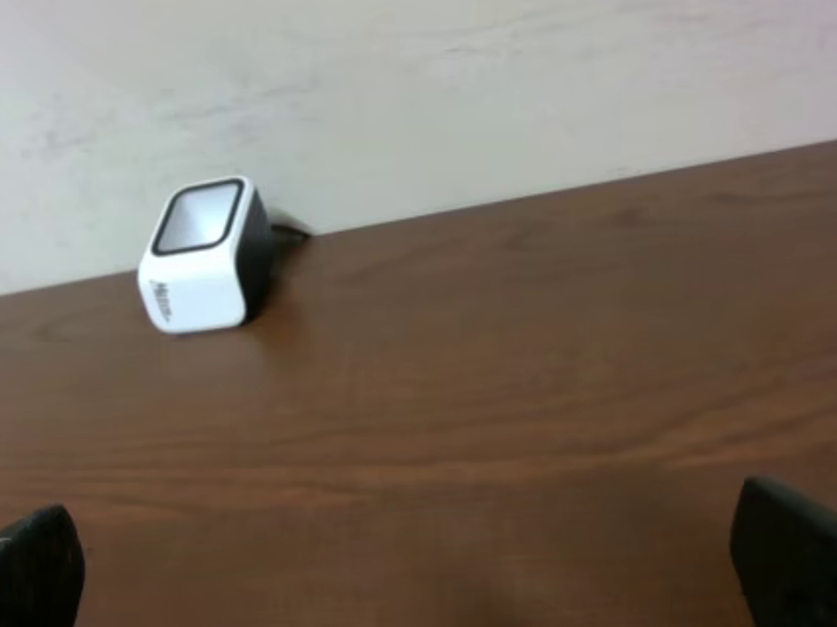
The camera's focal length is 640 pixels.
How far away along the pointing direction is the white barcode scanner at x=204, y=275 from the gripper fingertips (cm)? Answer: 39.0 cm
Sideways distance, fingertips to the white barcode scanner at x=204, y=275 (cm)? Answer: left: 14.5 cm
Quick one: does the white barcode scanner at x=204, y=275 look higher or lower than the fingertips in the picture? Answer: higher
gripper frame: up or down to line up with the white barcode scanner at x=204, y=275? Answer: down
